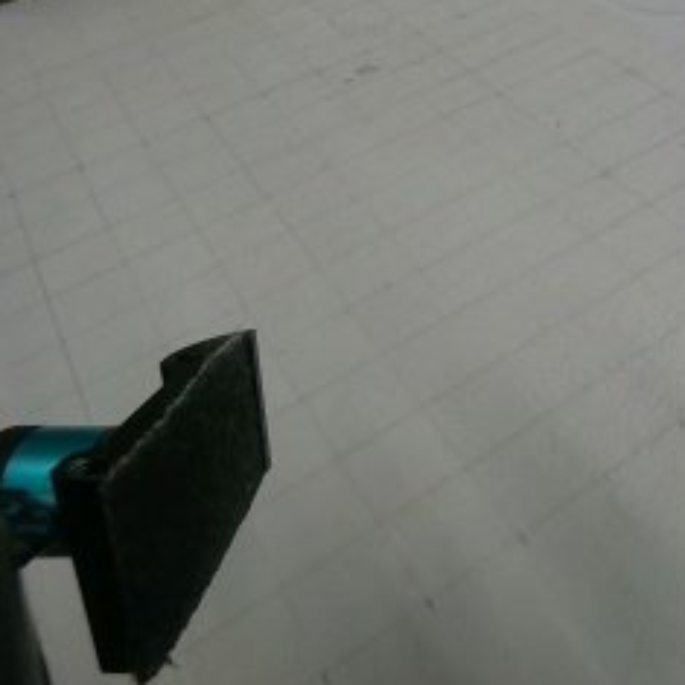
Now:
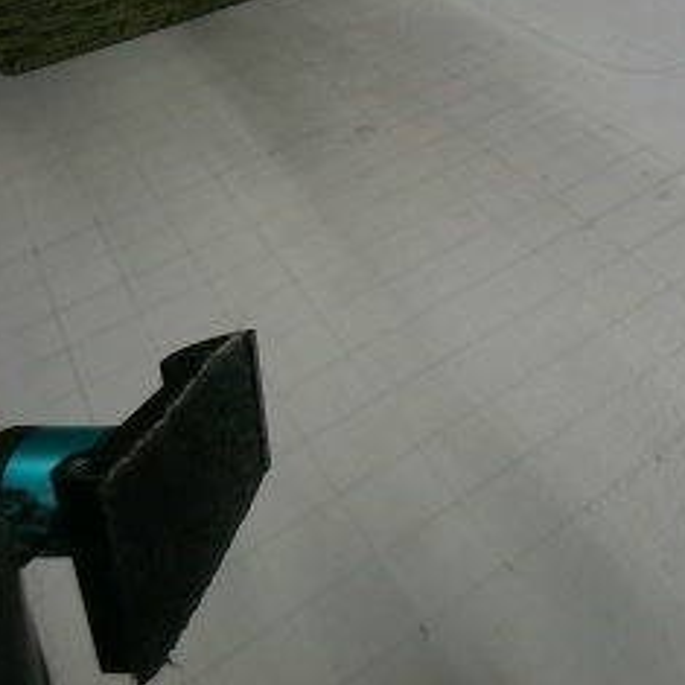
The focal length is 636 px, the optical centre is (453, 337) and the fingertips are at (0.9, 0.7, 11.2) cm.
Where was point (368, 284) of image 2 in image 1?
[370, 234]
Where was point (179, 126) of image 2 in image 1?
[166, 64]
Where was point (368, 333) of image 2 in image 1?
[370, 286]
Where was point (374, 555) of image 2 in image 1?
[376, 522]
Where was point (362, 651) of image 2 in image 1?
[364, 625]
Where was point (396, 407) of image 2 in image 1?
[399, 365]
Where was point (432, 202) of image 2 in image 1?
[439, 148]
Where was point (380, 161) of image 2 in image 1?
[383, 104]
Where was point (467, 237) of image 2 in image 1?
[477, 185]
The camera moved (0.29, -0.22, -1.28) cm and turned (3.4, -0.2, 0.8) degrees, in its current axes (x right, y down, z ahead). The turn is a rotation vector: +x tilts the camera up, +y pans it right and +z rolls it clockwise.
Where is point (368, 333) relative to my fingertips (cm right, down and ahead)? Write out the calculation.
Match in image 1: (370, 286)
Lens distortion: small
Without the rotation = (370, 286) rotated by (-3.4, 0.2, -0.8) degrees = (372, 325)
Disparity in y = 325 - 333 = -8 px, too small to triangulate
Depth ≈ 19.6 cm
Right of the camera = (x - centre x) · depth / focal length = (368 - 453) · 19.6 / 636 = -2.6 cm
Down from the camera = (y - centre y) · depth / focal length = (333 - 337) · 19.6 / 636 = -0.1 cm
Offset = (right, down, depth) - fingertips = (-2.6, -0.1, 19.6) - (0.9, 0.7, 11.2) = (-3.5, -0.8, 8.4) cm
Between the fingers? no
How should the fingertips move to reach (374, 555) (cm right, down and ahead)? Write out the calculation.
Match in image 1: (376, 522)
Lens distortion: small
Without the rotation = (376, 522) rotated by (-3.4, 0.2, -0.8) degrees = (380, 565)
Disparity in y = 565 - 555 = 10 px
Pixels from centre = 565 - 337 = 228 px
Depth = (focal length · move down - pixels from centre · move ahead) / disparity = (636 · (-0.22) - 228 · (-1.28)) / 10 = (-139.92 - (-291.84)) / 10 = 151.92 / 10 = 15.2 cm
Right of the camera = (x - centre x) · depth / focal length = (374 - 453) · 15.2 / 636 = -1.9 cm
Down from the camera = (y - centre y) · depth / focal length = (555 - 337) · 15.2 / 636 = 5.2 cm
Offset = (right, down, depth) - fingertips = (-1.9, 5.2, 15.2) - (0.9, 0.7, 11.2) = (-2.8, 4.5, 4.0) cm
Between the fingers? no
